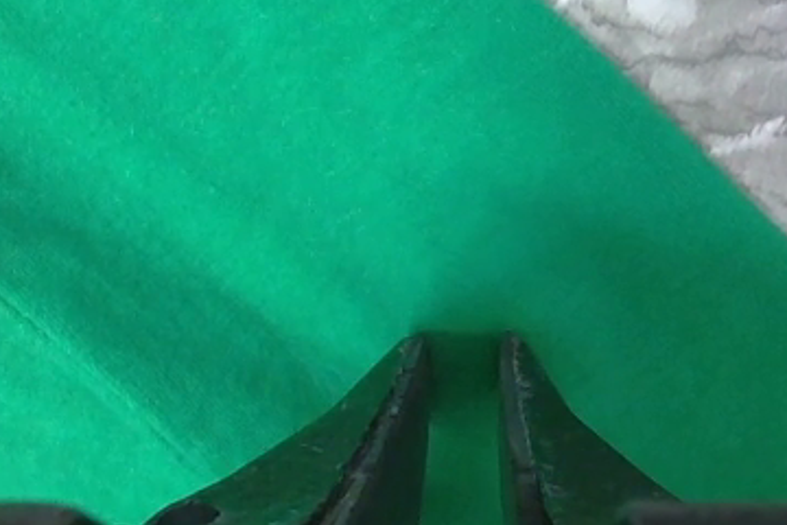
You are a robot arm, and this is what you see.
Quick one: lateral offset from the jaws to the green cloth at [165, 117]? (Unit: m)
Left by 0.045 m.

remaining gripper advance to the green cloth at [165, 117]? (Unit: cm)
1.9 cm.

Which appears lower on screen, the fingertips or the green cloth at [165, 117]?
The fingertips.

